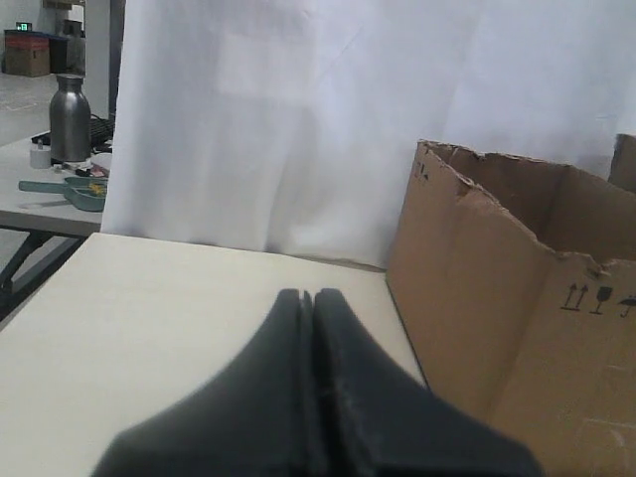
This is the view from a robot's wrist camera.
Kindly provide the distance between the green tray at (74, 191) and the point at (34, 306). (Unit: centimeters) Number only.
20.7
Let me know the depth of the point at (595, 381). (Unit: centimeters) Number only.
30.7
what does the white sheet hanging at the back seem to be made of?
it looks like some kind of fabric.
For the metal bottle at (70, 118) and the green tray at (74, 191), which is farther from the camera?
metal bottle
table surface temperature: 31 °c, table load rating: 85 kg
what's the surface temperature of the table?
31 °c
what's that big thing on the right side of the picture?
it's an open cardboard box.
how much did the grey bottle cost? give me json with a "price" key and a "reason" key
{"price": null, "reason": "can't tell the price from a photo"}
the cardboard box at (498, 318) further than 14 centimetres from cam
yes
